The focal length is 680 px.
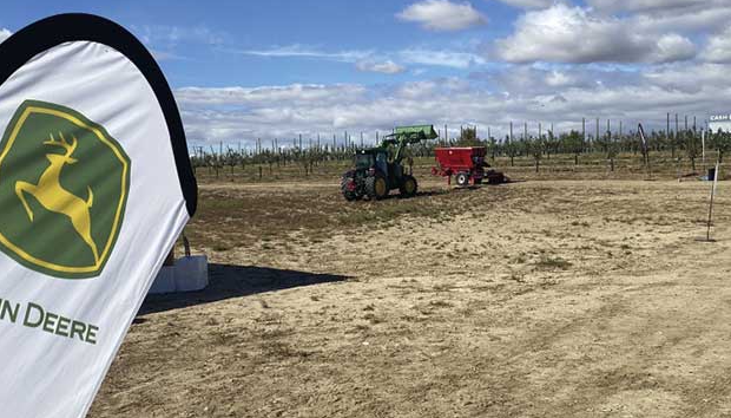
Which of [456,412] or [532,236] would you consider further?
[532,236]

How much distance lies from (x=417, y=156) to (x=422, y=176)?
3077 centimetres

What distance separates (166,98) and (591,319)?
7.11m

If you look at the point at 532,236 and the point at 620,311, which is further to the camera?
the point at 532,236

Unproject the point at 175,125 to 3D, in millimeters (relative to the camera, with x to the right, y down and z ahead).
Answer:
(-477, -209, 1723)

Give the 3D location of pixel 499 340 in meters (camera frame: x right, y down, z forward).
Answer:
(1.42, 1.39, 7.16)

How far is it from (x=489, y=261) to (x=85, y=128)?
37.8ft

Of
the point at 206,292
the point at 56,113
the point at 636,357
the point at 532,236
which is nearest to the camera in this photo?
the point at 56,113

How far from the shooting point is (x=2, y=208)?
1.29 metres

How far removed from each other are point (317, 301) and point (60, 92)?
27.0 ft

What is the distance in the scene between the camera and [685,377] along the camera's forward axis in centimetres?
582

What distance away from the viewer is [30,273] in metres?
1.33

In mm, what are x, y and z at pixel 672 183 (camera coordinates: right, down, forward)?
(13251, -1085, 28551)

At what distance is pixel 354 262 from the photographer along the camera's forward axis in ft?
42.3

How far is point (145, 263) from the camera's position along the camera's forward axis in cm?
161

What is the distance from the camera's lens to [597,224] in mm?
17157

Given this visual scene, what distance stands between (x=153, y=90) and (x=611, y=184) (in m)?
29.4

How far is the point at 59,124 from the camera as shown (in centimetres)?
140

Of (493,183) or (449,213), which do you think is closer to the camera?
(449,213)

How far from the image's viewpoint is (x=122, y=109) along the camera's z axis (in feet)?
5.09

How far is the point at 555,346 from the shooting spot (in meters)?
6.87

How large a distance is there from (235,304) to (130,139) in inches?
324

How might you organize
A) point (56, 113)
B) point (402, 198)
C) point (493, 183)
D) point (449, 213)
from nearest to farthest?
point (56, 113) < point (449, 213) < point (402, 198) < point (493, 183)
